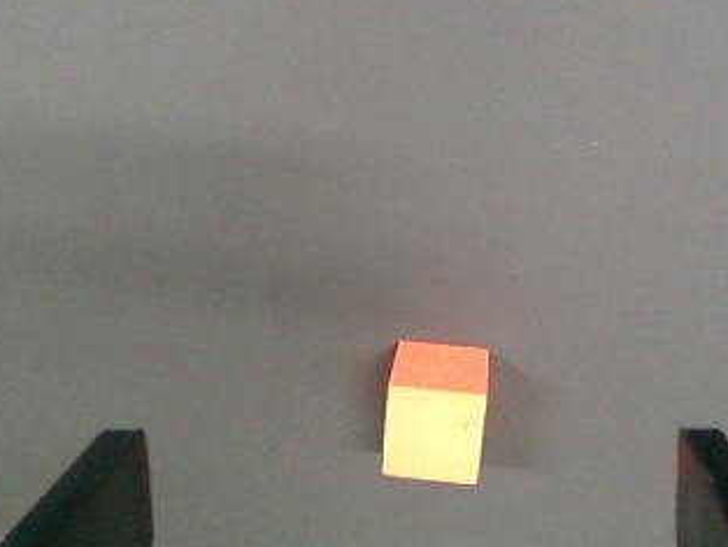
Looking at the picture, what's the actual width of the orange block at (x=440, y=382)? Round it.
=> 6 centimetres
